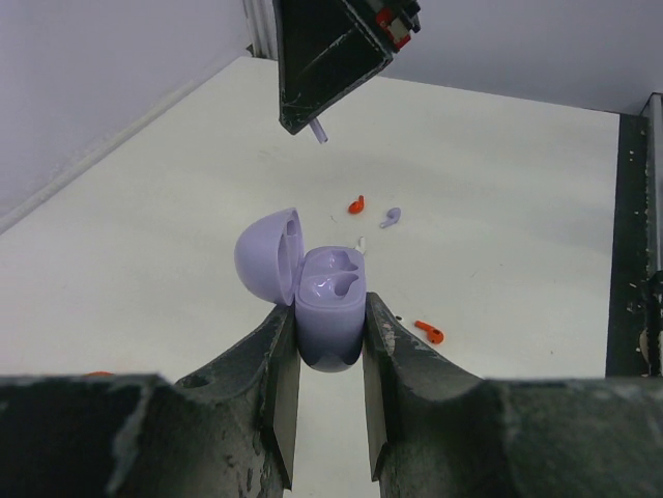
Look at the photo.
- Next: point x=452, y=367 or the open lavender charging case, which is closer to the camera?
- point x=452, y=367
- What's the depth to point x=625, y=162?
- ~21.3 inches
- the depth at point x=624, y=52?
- ~24.0 inches
